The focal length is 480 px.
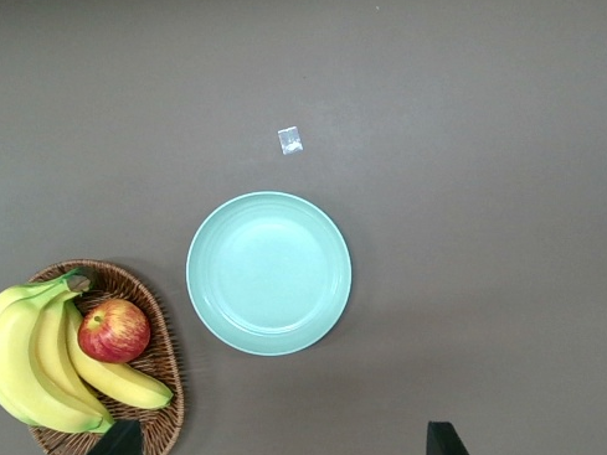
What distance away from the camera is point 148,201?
609 mm

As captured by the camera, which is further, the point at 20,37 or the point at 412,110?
the point at 20,37

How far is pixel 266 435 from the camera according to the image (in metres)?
0.605

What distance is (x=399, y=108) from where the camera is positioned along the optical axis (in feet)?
1.898

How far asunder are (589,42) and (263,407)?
590 mm

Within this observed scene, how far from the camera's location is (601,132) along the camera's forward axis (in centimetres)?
55.9

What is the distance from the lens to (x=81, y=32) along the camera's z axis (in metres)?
0.611

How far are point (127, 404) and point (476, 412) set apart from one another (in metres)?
0.441

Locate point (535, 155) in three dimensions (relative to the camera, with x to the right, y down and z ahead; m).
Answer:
(0.276, -0.085, 0.566)

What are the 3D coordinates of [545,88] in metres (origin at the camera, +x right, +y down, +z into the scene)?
(0.285, -0.164, 0.563)

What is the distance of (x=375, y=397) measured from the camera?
592 millimetres

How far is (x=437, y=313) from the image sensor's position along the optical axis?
1.909ft

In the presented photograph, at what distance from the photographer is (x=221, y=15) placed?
0.594 meters

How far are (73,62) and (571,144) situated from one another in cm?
61.5

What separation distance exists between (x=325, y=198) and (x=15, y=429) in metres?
0.516

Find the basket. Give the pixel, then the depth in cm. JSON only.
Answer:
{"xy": [168, 375], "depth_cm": 59.4}

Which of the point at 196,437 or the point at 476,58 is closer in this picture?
the point at 476,58
